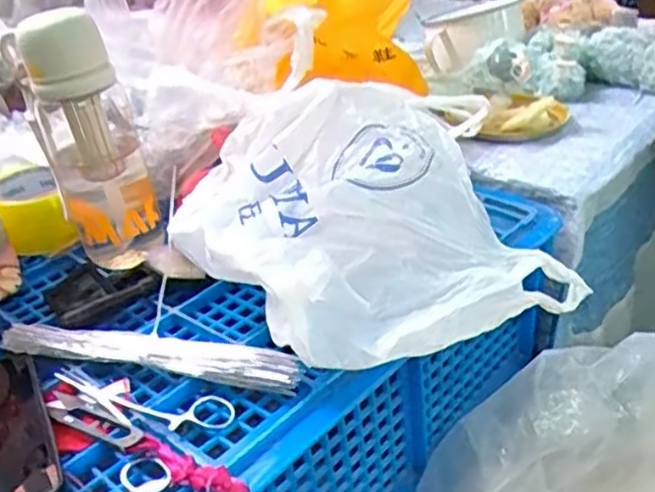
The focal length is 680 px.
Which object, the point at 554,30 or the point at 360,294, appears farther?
the point at 554,30

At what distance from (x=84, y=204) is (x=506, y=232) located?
1.306 ft

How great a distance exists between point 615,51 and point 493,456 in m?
0.60

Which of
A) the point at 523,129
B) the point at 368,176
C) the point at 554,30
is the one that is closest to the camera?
the point at 368,176

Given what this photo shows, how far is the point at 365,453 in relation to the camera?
0.52m

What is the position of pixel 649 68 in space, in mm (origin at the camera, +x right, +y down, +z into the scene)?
(403, -223, 849)

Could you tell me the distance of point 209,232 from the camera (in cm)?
48.2

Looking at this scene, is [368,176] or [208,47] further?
[208,47]

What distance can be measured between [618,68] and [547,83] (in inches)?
3.72

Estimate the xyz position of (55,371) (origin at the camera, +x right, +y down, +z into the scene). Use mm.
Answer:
(-203, 94, 507)

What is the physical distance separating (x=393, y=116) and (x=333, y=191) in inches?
3.27

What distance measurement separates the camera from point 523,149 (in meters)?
0.75

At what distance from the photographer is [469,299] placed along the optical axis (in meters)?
0.48

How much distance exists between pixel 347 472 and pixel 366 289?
137mm

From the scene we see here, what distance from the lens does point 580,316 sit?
0.72 meters

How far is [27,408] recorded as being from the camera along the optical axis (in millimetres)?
628

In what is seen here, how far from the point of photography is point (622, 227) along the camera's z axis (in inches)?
29.41

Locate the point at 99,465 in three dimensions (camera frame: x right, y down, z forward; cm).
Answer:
(-14.4, 13.9, 42.9)

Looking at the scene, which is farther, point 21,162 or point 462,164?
point 21,162

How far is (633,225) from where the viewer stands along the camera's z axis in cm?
77.7

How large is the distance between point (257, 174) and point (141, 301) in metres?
0.16

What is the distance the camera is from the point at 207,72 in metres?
0.64

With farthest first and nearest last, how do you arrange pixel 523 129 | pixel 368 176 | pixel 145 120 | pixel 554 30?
pixel 554 30
pixel 523 129
pixel 145 120
pixel 368 176
